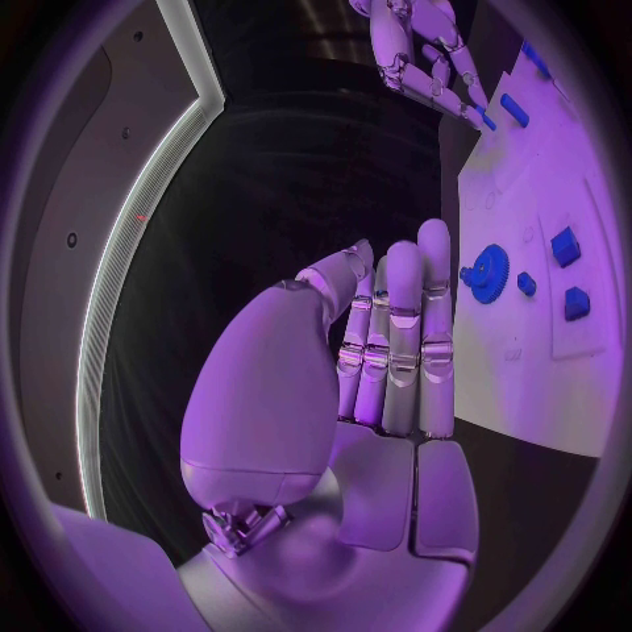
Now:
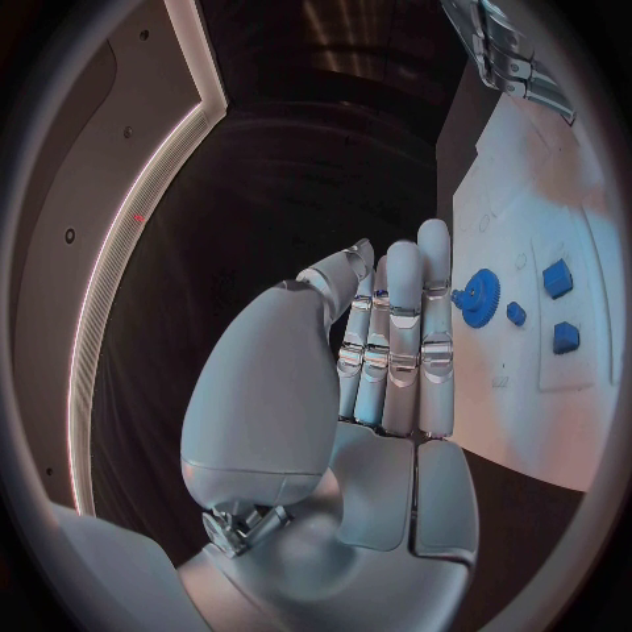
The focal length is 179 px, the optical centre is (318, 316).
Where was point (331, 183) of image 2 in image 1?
[332, 171]
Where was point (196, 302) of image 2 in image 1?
[201, 296]
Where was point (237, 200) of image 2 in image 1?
[238, 193]
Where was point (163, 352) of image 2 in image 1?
[169, 348]
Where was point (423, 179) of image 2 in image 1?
[425, 164]
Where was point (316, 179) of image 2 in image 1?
[317, 168]
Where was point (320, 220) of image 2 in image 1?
[323, 208]
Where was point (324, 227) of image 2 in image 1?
[327, 214]
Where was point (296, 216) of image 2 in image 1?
[299, 205]
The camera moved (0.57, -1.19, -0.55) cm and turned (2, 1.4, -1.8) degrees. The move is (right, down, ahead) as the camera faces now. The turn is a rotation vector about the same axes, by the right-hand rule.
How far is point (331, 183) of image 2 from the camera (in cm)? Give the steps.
Match in image 1: (332, 171)
Lens distortion: too large to triangulate
Depth ≈ 69.5 cm
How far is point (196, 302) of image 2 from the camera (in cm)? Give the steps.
Match in image 1: (201, 296)
Lens distortion: too large to triangulate
Depth ≈ 61.9 cm
